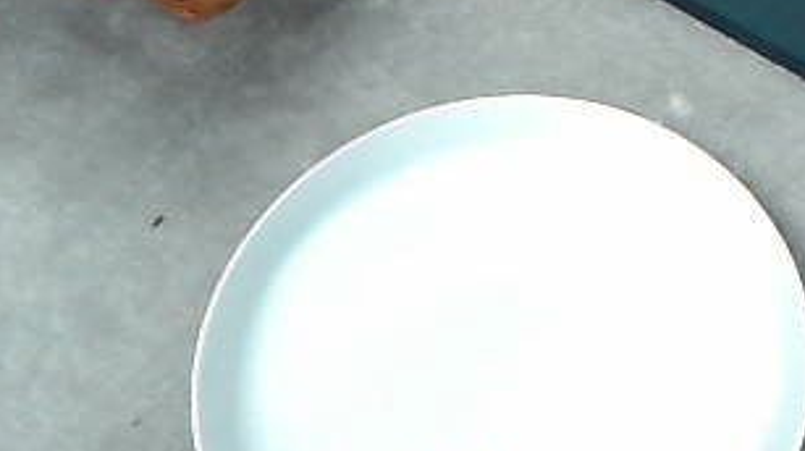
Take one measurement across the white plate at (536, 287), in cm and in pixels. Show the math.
Real span ≈ 18.6 cm
Opposite edges: (199, 448), (802, 299)
Span in pixels = sqrt((802 - 199)^2 + (448 - 299)^2) = 621 px
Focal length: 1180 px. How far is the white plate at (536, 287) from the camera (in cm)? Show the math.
Depth = focal length * real span / span in pixels = 1180 * 18.6 / 621 = 35.3 cm
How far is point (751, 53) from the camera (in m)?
0.41
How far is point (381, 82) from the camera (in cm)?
43.8
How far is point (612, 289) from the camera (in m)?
0.37
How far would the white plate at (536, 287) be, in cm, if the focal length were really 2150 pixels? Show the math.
Depth = focal length * real span / span in pixels = 2150 * 18.6 / 621 = 64.4 cm
